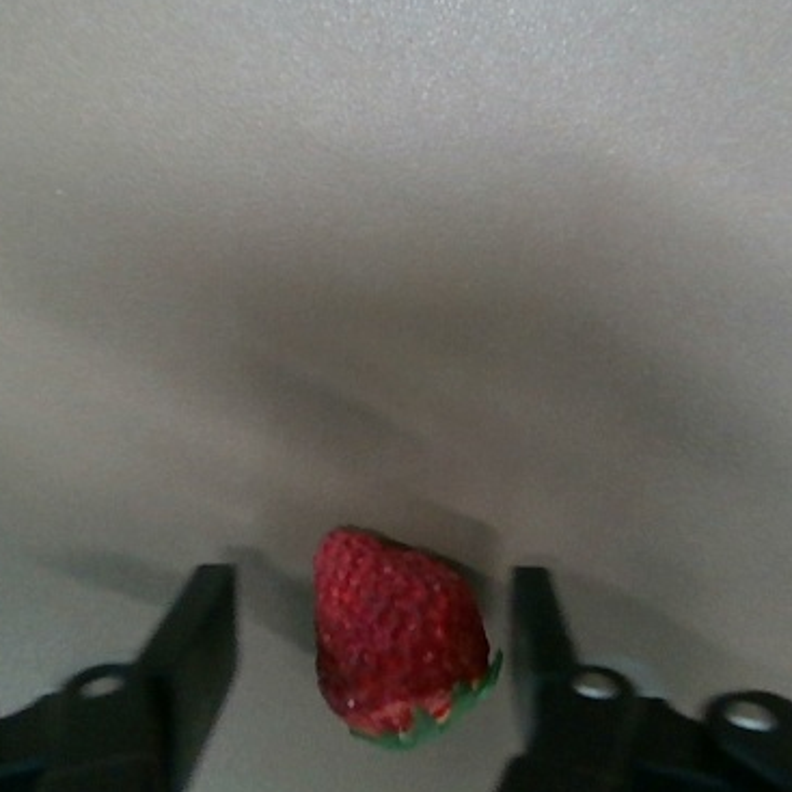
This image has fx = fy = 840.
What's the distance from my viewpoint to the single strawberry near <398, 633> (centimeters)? Around 14.3 centimeters.
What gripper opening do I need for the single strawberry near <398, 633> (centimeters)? Around 3.1 centimeters.
